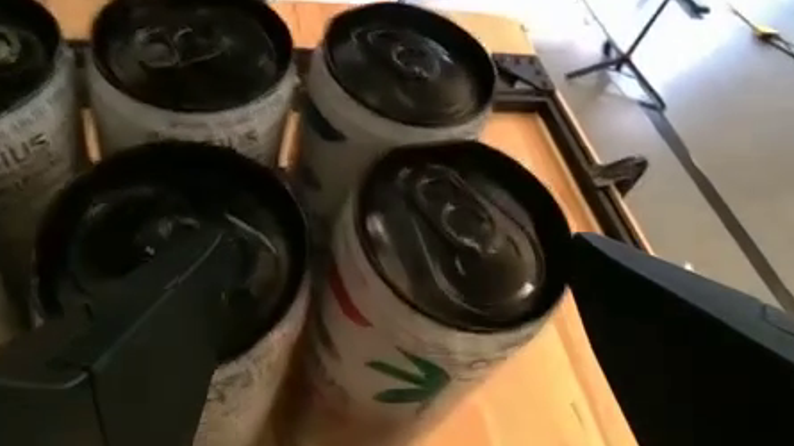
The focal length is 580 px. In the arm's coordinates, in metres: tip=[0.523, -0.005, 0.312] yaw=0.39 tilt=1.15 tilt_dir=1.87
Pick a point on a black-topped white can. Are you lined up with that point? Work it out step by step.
Black-topped white can: at (466, 252)
Where the gripper would land, going straight down: (383, 320)
Gap right in the picture ≈ 0.018 m
Gap up in the picture ≈ 0.014 m
Picture right, in the arm's axes = (cos(yaw), sin(yaw)) = (cos(0.39), sin(0.39)) = (0.925, 0.380)
Picture up, in the arm's axes = (-sin(yaw), cos(yaw)) = (-0.380, 0.925)
Move = gap right * picture right + gap up * picture up = 0.018 * (0.925, 0.380) + 0.014 * (-0.380, 0.925) = (0.011, 0.020) m
Goal = tip + move = (0.523, -0.005) + (0.011, 0.020) = (0.534, 0.015) m
Length of the move = sqrt(0.011^2 + 0.020^2) = 0.023 m
Lined up (within 0.02 m)? 0.023 >= 0.02, so no
